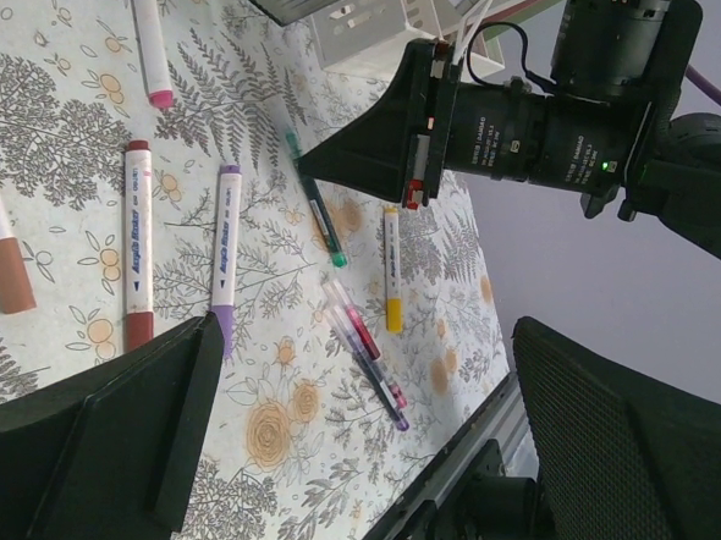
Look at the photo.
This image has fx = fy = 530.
The purple-capped marker at (x=230, y=180) lies roughly 21.4 cm from the fingertips.
Measured left/right from the fingertips, the green pen at (x=335, y=244) sits 2.7 cm to the left.
Along the tool axis, the green pen at (x=335, y=244) sits beyond the tool tip by 19.8 cm.
